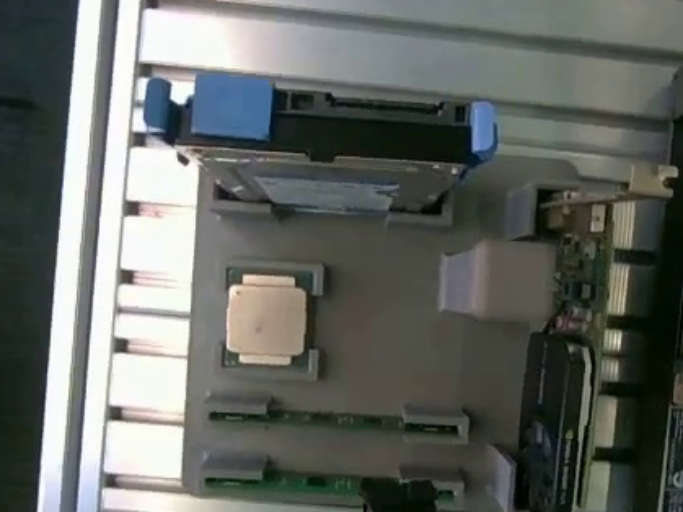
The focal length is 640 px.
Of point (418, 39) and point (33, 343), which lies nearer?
point (418, 39)

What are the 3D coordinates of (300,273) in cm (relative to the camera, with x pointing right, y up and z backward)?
(-2.2, -1.0, -35.6)

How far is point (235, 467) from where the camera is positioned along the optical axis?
34.4 centimetres

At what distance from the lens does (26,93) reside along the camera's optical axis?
1251mm

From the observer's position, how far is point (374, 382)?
362 mm

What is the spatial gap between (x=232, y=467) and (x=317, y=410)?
0.183 feet

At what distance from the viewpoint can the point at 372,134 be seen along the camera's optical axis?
0.726ft

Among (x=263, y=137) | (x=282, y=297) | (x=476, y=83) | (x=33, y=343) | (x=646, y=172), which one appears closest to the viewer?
(x=263, y=137)

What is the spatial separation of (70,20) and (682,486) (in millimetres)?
1286

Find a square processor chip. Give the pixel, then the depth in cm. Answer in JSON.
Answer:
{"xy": [261, 313], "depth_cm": 35.2}

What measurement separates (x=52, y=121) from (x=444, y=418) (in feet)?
3.724

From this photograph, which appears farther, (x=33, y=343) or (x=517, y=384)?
(x=33, y=343)

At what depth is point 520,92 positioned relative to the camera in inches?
14.88

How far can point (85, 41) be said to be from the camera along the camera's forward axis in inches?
15.08

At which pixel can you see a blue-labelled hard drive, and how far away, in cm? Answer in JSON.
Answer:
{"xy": [325, 147], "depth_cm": 22.1}

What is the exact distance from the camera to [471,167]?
22.8cm

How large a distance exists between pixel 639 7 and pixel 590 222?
17.1 centimetres

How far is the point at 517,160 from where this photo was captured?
0.370m

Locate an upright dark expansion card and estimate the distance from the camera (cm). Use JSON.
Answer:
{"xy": [556, 424], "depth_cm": 29.5}

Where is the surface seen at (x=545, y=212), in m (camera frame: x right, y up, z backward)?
(0.107, 0.022, -0.333)
